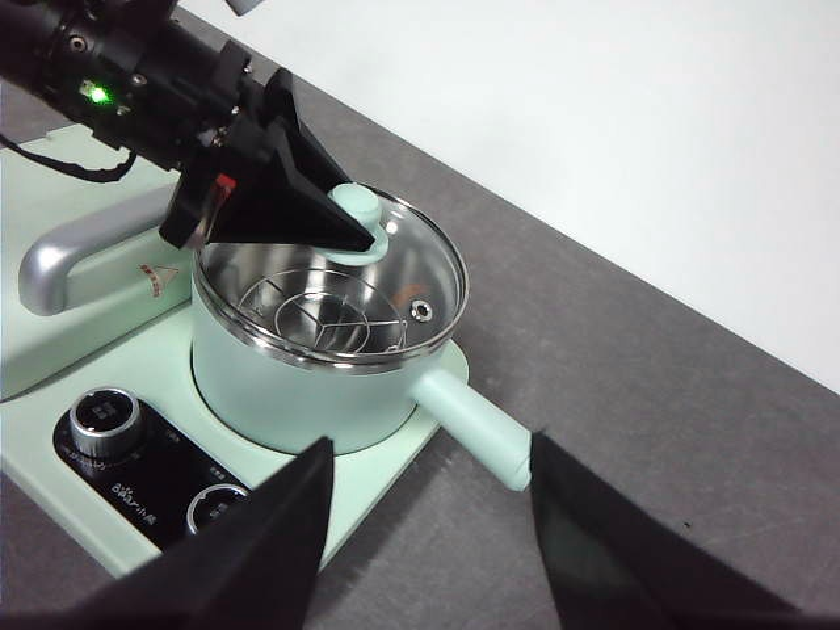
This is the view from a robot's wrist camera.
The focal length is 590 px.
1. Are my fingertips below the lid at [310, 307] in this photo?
yes
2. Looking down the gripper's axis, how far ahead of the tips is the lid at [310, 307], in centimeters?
25.6
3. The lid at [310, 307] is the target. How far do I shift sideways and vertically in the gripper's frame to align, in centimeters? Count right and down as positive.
-7.9, 6.4
